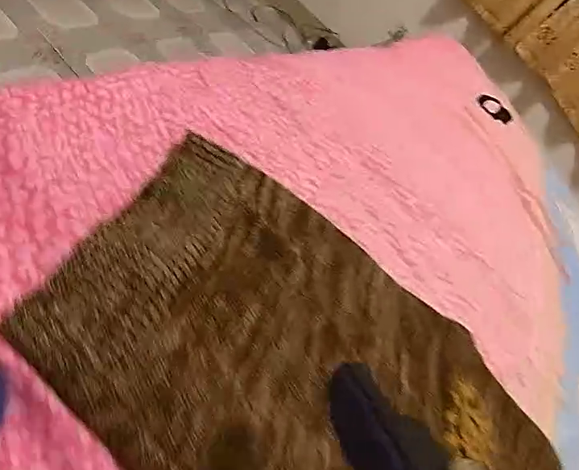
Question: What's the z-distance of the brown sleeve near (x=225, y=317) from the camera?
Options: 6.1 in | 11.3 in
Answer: 6.1 in

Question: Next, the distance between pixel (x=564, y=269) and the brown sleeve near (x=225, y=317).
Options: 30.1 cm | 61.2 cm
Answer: 61.2 cm

